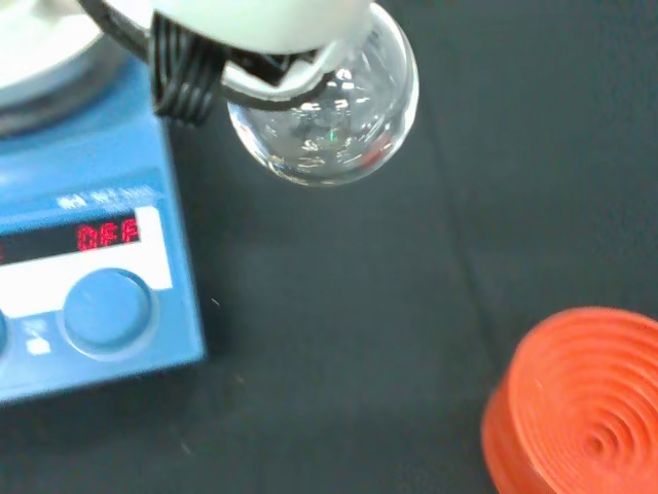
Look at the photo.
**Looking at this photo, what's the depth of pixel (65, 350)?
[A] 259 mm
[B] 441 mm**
[A] 259 mm

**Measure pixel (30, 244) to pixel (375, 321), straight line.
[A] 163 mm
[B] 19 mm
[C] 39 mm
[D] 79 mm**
[A] 163 mm

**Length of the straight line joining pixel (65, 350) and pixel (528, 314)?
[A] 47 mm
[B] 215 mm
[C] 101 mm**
[B] 215 mm

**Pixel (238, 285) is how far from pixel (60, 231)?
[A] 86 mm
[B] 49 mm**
[A] 86 mm

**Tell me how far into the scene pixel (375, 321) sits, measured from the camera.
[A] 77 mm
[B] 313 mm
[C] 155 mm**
[B] 313 mm

